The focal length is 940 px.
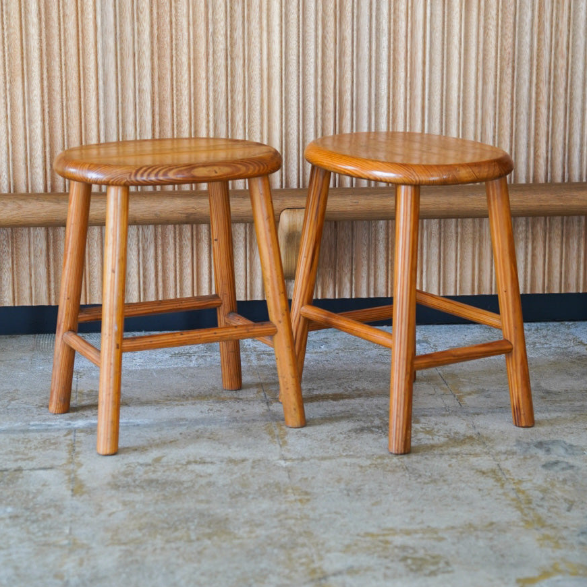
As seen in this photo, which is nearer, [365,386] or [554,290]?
[365,386]

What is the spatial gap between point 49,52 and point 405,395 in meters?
1.48

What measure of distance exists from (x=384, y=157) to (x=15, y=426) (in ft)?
3.49

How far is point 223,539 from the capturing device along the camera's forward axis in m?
1.70

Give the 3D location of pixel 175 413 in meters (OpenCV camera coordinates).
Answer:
(-0.29, 0.29, 2.29)

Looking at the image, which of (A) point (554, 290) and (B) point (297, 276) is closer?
(B) point (297, 276)

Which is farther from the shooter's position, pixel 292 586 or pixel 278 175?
pixel 278 175

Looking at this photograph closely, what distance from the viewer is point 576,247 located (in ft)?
9.88

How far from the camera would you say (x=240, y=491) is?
6.20 feet

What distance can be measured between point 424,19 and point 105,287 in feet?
4.55

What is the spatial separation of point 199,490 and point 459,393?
0.84 m

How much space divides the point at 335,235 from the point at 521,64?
768mm

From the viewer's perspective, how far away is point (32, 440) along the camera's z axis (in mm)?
2130

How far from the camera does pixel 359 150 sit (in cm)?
210

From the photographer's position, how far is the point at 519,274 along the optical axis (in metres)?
3.01

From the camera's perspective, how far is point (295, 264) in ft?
9.24

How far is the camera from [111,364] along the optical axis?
2.00m

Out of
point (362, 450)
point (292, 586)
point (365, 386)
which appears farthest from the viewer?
point (365, 386)

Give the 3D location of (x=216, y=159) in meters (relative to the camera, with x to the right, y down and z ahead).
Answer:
(-0.16, -0.28, 1.97)

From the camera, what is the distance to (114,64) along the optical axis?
273cm

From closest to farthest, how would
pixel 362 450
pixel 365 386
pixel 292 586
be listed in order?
1. pixel 292 586
2. pixel 362 450
3. pixel 365 386

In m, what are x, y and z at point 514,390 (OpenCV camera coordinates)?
(0.52, 0.23, 2.21)

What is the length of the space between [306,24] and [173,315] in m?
0.99
